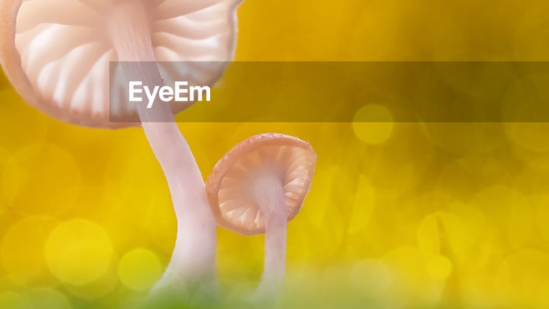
Prompt: How much distance separates the camera from the mushroom seen at column 134, row 27?
Response: 4.6 centimeters

Prompt: Would you say the curved mushroom stem seen at column 170, row 159 lies more than 3 centimeters from where the camera is?
Response: yes

Prompt: For this image, determine the depth of the spot at pixel column 135, row 46.
Response: 4.6 centimeters

Prompt: How far is the curved mushroom stem seen at column 170, row 159 from the mushroom seen at column 134, row 27?
Response: 0.9 centimeters

Prompt: Is the spot at pixel column 176, row 171 out past 7.4 centimeters from the camera?
Response: no

Prompt: Tell me how far into the scene the spot at pixel column 221, row 29 sits, measured from the camera.
Response: 5.4 centimeters

Prompt: What depth does the camera see the spot at pixel column 60, row 101 at?
Response: 5.2 centimeters

